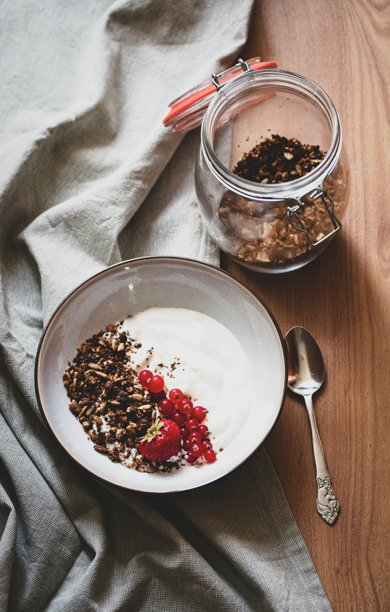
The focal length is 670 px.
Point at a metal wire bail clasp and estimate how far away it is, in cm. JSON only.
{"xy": [302, 206], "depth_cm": 42.8}
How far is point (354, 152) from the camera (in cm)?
51.2
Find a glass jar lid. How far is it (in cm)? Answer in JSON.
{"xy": [204, 94], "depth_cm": 45.9}
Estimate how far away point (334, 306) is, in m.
0.489
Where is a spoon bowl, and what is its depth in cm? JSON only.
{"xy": [303, 362], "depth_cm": 47.4}
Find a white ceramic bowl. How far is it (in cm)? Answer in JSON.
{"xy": [142, 295], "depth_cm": 49.2}
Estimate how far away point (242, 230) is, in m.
0.456
